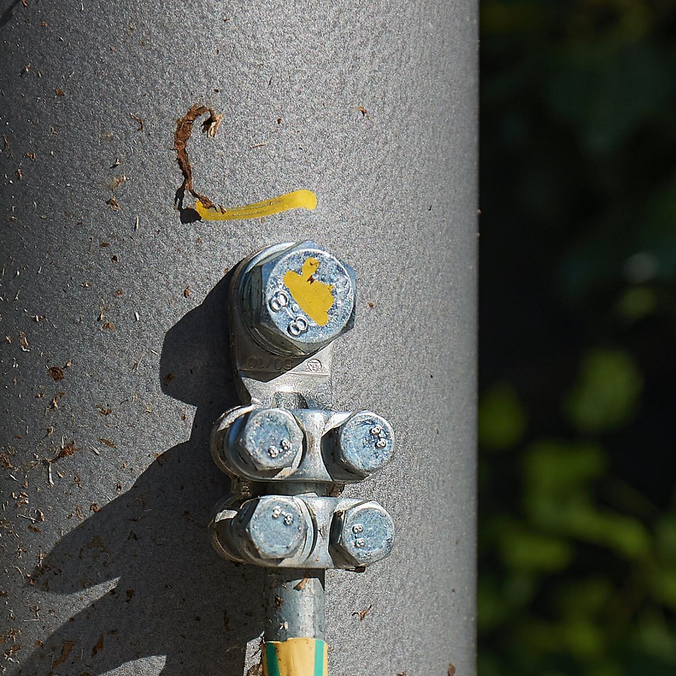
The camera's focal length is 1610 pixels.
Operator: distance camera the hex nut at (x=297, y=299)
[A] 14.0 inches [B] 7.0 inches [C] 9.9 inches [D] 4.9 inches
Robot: C
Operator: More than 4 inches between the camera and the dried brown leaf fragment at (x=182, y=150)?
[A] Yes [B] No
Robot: A
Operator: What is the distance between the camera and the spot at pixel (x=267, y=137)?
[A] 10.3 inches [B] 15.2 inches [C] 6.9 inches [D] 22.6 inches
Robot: A
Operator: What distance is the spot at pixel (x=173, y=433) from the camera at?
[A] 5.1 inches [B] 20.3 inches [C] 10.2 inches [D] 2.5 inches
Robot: C
